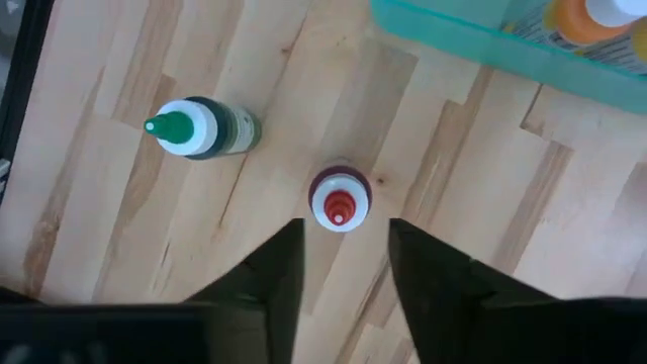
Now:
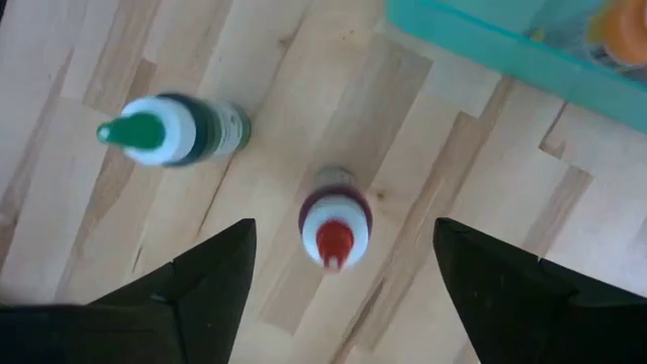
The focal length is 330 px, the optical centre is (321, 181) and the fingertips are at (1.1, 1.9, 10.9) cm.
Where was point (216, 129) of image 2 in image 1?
[233, 126]
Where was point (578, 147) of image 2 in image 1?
[557, 123]
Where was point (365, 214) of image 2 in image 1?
[368, 197]
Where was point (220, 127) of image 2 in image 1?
[237, 124]
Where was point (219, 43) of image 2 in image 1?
[229, 56]
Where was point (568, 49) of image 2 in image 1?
[531, 35]
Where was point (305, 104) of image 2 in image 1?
[308, 104]
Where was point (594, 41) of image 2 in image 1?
[550, 27]
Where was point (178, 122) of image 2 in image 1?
[203, 119]
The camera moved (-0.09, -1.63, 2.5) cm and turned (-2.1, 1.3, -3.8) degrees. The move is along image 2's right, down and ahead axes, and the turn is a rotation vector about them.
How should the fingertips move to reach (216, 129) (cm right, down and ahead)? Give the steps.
Match in image 1: (233, 126)
Lens distortion: small
Without the rotation = (233, 126) rotated by (2.1, -1.3, 3.8) degrees = (229, 107)
Disparity in y = 107 - 129 = -22 px
Pixels from centre = 107 - 181 = -74 px
Depth = (focal length * move down - pixels from centre * move ahead) / disparity = (330 * (-1.63) - (-74) * 2.5) / (-22) = (-537.9 - (-185)) / (-22) = -352.9 / (-22) = 16.0 cm
Right of the camera = (x - centre x) * depth / focal length = (216 - 321) * 16.0 / 330 = -5.1 cm
Down from the camera = (y - centre y) * depth / focal length = (129 - 181) * 16.0 / 330 = -2.5 cm
Offset = (right, down, depth) - fingertips = (-5.1, -2.5, 16.0) - (1.1, 1.9, 10.9) = (-6.2, -4.4, 5.1) cm
Between the fingers? no
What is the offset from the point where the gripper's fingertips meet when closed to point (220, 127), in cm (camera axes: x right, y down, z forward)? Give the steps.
Match in image 1: (237, 124)
Lens distortion: small
Without the rotation = (237, 124) rotated by (2.1, -1.3, 3.8) degrees = (233, 105)
Disparity in y = 105 - 127 = -22 px
Pixels from centre = 105 - 181 = -76 px
Depth = (focal length * move down - pixels from centre * move ahead) / disparity = (330 * (-1.63) - (-76) * 2.5) / (-22) = (-537.9 - (-190)) / (-22) = -347.9 / (-22) = 15.8 cm
Right of the camera = (x - centre x) * depth / focal length = (220 - 321) * 15.8 / 330 = -4.8 cm
Down from the camera = (y - centre y) * depth / focal length = (127 - 181) * 15.8 / 330 = -2.6 cm
Offset = (right, down, depth) - fingertips = (-4.8, -2.6, 15.8) - (1.1, 1.9, 10.9) = (-5.9, -4.5, 4.9) cm
Between the fingers? no
